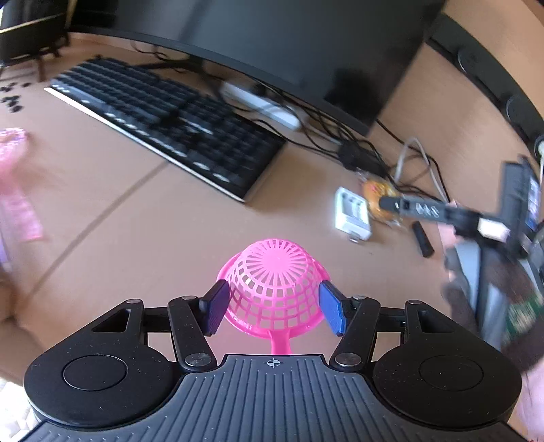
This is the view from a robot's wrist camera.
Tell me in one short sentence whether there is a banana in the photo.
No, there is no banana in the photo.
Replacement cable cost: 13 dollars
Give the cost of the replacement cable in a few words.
13 dollars
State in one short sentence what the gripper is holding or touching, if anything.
The gripper has a round pink object with a grid-like pattern between its fingers.
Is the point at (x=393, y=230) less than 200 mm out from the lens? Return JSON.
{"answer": false}
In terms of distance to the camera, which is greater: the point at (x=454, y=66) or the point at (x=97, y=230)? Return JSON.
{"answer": "point at (x=454, y=66)"}
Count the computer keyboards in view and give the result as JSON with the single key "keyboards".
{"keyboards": 1}
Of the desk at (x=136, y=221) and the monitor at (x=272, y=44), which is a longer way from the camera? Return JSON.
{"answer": "monitor"}
